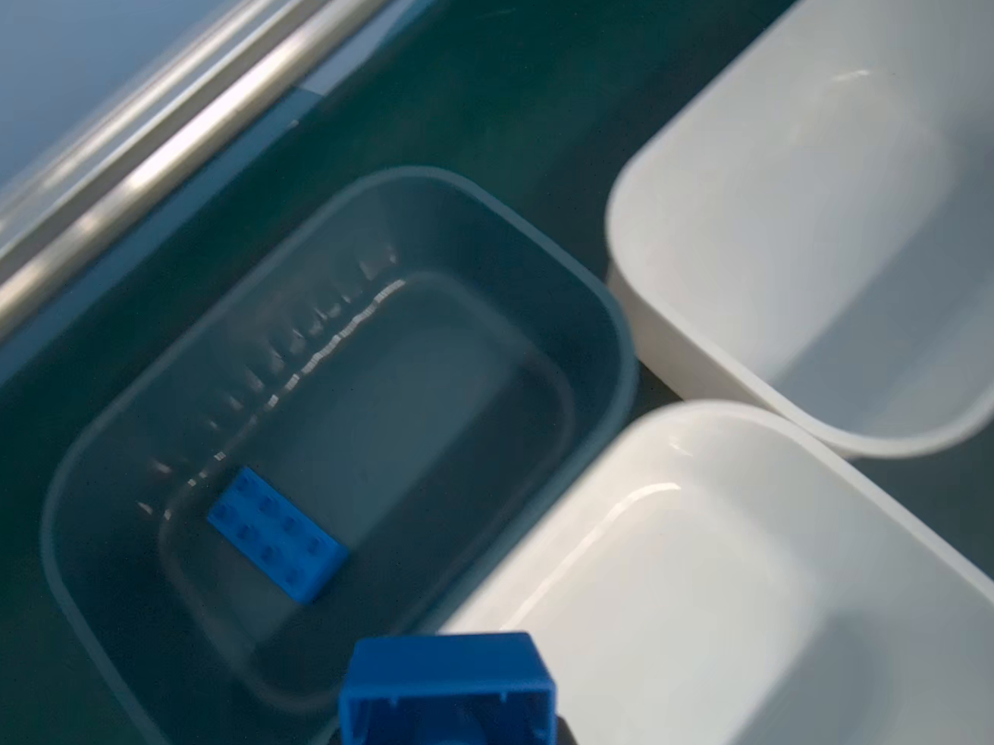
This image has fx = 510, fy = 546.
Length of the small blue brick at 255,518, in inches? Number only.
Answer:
2.6
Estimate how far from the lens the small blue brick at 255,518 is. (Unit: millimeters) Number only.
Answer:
248
